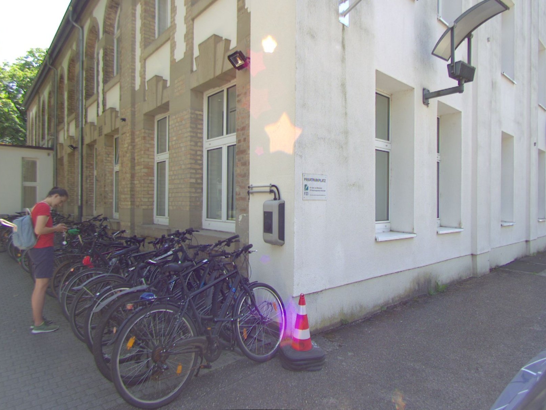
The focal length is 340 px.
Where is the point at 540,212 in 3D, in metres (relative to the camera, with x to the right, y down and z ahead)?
(9.30, 0.25, 12.18)

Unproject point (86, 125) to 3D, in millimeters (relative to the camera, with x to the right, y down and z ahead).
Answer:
(-5866, -2395, 10377)

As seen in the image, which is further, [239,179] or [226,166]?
[226,166]

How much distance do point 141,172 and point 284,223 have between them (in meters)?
4.69

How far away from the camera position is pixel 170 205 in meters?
6.11

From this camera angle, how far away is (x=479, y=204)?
7.19 metres

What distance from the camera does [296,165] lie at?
3.71 metres

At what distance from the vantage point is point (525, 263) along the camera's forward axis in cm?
880

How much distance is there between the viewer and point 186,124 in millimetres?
5688

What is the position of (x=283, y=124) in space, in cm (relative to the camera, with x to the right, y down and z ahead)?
(12, -87, 381)

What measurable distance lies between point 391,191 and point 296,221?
9.02 feet

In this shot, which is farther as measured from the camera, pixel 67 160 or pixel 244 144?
pixel 67 160

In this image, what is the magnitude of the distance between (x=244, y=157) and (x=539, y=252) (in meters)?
10.8

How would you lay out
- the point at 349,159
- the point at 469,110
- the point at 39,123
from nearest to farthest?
the point at 349,159
the point at 469,110
the point at 39,123

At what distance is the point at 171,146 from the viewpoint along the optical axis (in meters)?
6.12

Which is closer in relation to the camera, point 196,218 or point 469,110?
point 196,218

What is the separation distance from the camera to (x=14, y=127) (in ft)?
86.1

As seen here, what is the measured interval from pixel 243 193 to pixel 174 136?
223cm

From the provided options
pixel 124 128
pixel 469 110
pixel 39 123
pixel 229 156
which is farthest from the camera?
pixel 39 123

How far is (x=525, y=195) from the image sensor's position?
32.8 feet

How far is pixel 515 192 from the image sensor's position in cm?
937

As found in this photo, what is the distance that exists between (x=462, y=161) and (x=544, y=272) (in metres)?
3.46

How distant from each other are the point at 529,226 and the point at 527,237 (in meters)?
0.37
